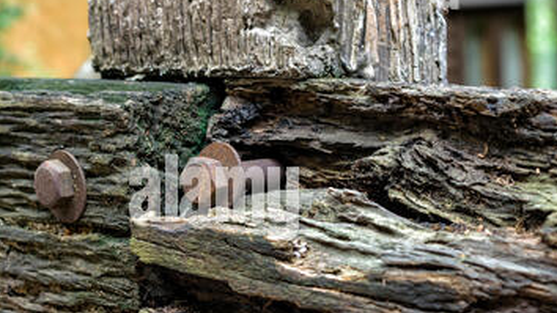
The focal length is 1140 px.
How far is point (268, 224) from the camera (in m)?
0.737
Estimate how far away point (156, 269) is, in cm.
79.5
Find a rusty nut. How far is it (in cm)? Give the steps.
Pixel: (62, 186)
Edges: (54, 153), (70, 222)
Span in pixels = √((70 - 54)² + (222 - 153)²) = 71 px
True span ≈ 5.1 cm
Depth = focal length × true span / span in pixels = 1140 × 5.1 / 71 = 81.9 cm
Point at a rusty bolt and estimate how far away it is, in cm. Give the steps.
Pixel: (224, 178)
Edges: (181, 180), (280, 167)
Span in pixels = √((280 - 181)² + (180 - 167)²) = 100 px
True span ≈ 6.9 cm
Depth = focal length × true span / span in pixels = 1140 × 6.9 / 100 = 78.7 cm
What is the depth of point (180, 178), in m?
0.800
